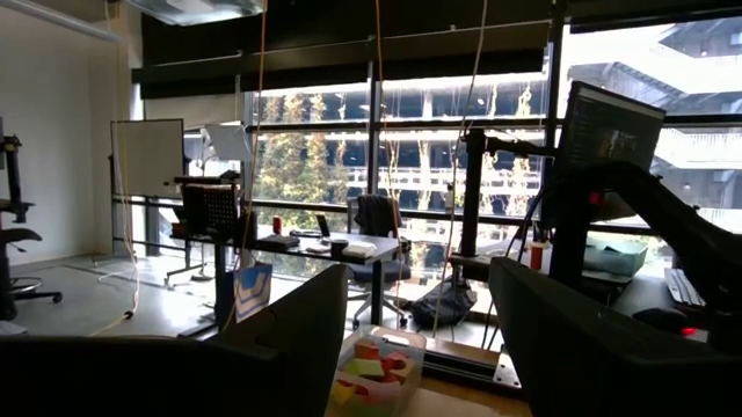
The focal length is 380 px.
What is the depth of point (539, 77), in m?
3.13
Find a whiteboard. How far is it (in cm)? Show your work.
Position in the image: (147, 152)
Endpoints: (147, 121), (147, 196)
Apparent size = 196 - 121 = 75 px
Real size: about 72.5 cm
Distance from the camera = focal length * real size / apparent size = 380 * 72.5 / 75 = 367.3 cm
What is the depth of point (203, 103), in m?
4.17
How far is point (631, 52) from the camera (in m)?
2.90
